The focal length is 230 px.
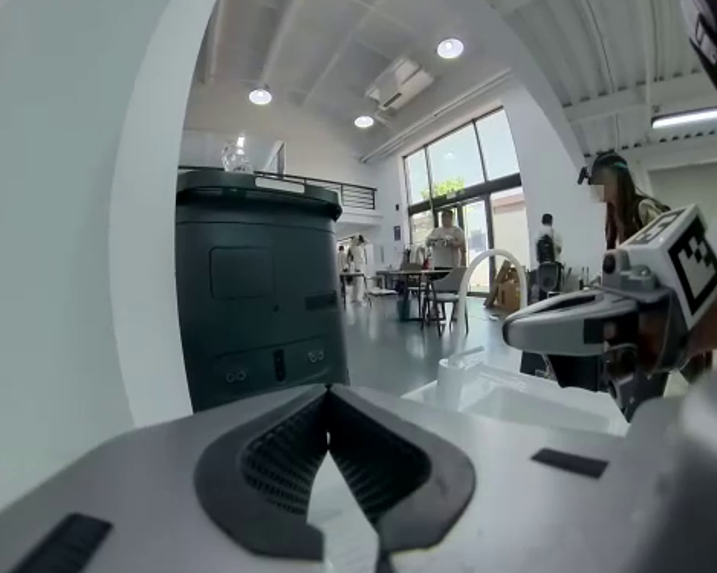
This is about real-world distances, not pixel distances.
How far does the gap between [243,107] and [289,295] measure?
18.464ft

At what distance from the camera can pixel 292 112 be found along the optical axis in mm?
4471

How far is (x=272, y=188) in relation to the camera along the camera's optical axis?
1.564 feet

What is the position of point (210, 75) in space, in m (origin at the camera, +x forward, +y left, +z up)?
(2.907, 2.776, 4.189)

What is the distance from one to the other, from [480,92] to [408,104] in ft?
5.578

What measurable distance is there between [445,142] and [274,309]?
5940 millimetres

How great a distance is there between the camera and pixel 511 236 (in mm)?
4142

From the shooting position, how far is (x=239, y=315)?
19.19 inches

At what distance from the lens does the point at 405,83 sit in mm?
3859

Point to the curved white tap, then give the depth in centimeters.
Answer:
[523,289], 50.5 centimeters

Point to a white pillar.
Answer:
[42,236]

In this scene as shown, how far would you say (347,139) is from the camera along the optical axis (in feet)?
17.893

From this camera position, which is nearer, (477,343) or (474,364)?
(474,364)

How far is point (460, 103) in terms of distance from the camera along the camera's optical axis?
12.583ft

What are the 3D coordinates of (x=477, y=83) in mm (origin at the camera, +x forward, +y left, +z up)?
(3275, -2401, 3747)

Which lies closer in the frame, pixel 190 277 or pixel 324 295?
pixel 190 277

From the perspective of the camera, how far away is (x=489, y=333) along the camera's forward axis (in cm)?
265.7

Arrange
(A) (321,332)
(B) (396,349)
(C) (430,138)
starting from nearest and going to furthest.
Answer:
(A) (321,332)
(B) (396,349)
(C) (430,138)

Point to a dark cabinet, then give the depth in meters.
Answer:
[257, 298], 0.517 meters

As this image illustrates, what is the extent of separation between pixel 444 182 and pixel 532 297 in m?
3.179
